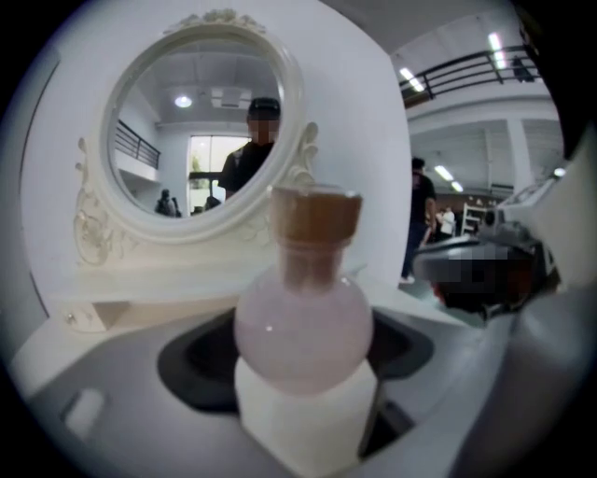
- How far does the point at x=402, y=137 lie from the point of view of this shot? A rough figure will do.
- About 488 millimeters.
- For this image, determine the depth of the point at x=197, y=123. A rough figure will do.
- About 227 millimeters.
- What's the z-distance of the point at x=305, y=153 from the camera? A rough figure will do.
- About 296 millimeters.
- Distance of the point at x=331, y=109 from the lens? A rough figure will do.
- About 329 millimeters.
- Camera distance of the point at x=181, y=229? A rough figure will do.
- About 224 millimeters.
